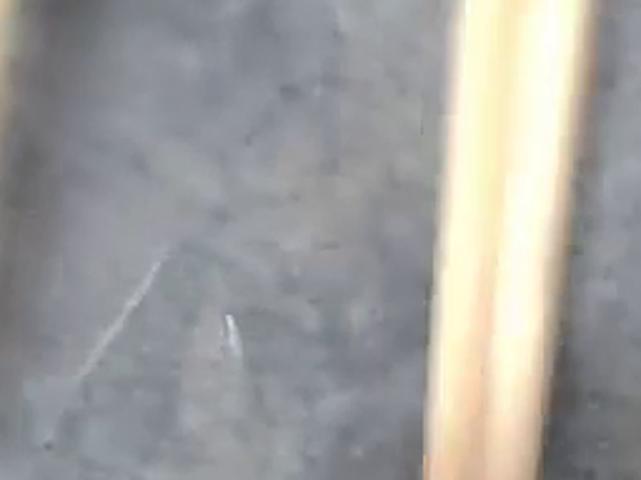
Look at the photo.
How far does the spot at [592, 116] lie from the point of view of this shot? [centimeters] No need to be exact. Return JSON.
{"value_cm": 10}

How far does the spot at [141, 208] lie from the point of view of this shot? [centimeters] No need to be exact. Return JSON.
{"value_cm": 11}

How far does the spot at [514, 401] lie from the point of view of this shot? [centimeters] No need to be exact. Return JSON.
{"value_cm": 10}

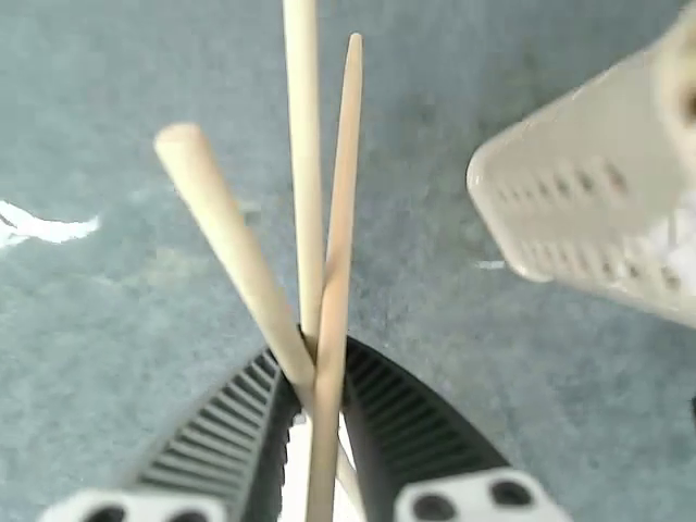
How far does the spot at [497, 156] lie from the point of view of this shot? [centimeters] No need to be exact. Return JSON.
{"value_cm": 21}

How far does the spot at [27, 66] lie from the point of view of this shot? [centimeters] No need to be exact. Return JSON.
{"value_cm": 26}

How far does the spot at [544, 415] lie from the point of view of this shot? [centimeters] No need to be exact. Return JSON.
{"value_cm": 25}

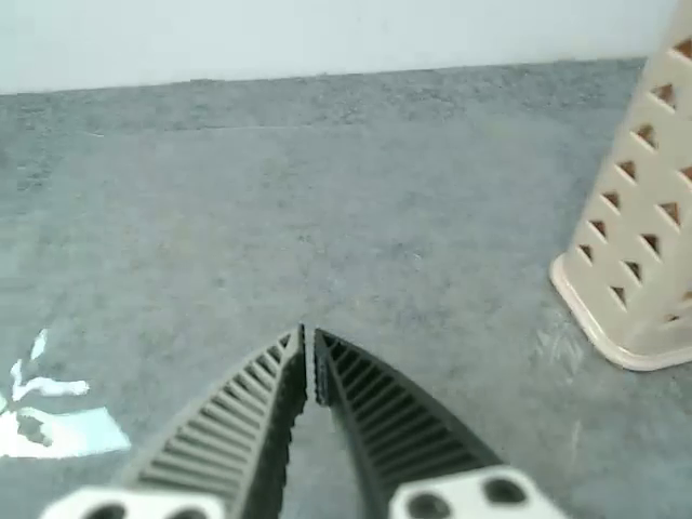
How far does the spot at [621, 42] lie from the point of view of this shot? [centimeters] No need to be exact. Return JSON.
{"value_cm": 43}

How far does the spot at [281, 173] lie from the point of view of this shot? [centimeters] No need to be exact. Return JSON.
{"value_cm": 35}

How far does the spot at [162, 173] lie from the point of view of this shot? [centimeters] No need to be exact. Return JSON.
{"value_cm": 35}

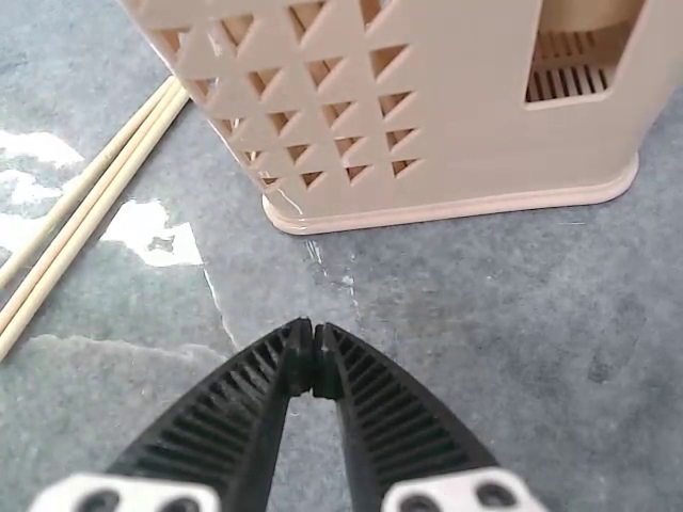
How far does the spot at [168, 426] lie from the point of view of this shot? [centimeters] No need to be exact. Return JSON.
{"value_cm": 9}

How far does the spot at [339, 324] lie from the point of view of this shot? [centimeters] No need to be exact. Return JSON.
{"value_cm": 18}

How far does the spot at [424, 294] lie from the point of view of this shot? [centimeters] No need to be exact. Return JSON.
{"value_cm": 18}

